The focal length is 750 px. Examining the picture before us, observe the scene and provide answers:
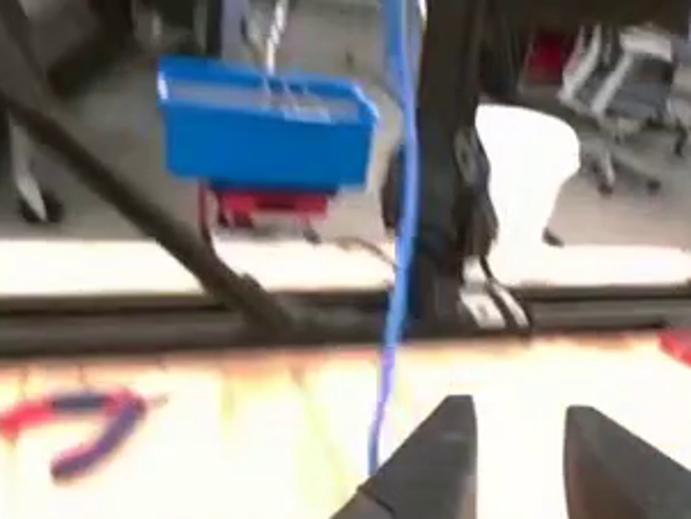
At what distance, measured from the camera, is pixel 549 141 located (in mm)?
1794

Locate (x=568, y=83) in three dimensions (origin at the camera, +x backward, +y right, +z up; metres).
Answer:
(-3.491, 1.070, 0.841)

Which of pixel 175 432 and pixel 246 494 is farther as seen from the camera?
pixel 175 432

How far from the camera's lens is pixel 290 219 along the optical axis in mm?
2128

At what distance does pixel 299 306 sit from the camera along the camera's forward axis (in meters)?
0.616

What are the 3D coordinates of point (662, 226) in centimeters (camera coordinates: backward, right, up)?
(-309.6, 138.3, 14.9)

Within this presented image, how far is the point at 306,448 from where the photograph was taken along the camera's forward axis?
1.615ft

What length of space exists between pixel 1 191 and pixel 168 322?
2091 mm

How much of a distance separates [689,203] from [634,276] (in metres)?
2.977

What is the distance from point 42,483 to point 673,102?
381.0cm

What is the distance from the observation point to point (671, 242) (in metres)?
2.946

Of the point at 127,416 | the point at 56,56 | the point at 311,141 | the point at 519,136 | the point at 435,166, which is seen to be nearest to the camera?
the point at 56,56

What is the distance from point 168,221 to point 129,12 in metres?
0.362

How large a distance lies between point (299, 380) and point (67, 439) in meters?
0.160

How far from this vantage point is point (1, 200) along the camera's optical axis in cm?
241.6

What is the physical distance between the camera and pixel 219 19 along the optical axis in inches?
108.02

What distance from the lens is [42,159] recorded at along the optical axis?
8.156ft

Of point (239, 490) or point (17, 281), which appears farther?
point (17, 281)

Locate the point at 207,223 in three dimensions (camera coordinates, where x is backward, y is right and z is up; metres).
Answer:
(-2.162, -0.374, 0.096)

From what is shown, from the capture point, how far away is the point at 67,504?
0.434m

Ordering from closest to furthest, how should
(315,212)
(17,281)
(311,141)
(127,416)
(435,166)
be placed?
(127,416)
(435,166)
(17,281)
(311,141)
(315,212)

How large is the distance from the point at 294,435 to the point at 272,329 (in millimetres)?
105

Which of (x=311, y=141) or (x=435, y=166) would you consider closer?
(x=435, y=166)
